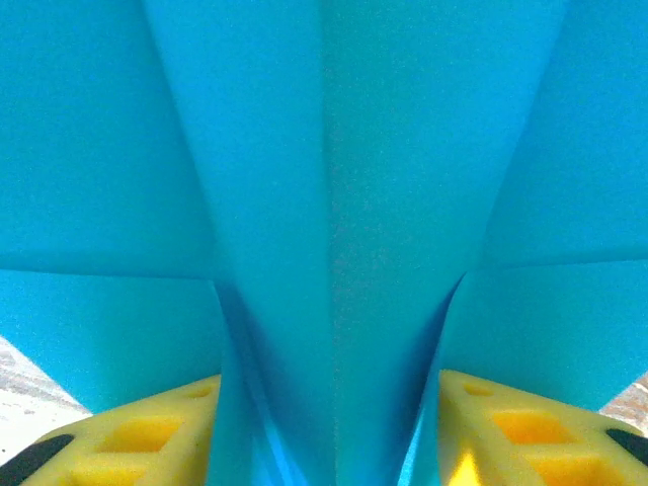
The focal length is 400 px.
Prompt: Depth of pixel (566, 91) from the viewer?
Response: The depth is 0.068 m.

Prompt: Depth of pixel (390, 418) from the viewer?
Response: The depth is 0.083 m.

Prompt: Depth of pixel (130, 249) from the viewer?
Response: The depth is 0.074 m.

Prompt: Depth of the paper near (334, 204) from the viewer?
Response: The depth is 0.059 m.

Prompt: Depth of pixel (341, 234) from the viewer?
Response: The depth is 0.062 m.

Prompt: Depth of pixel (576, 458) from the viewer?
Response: The depth is 0.056 m.

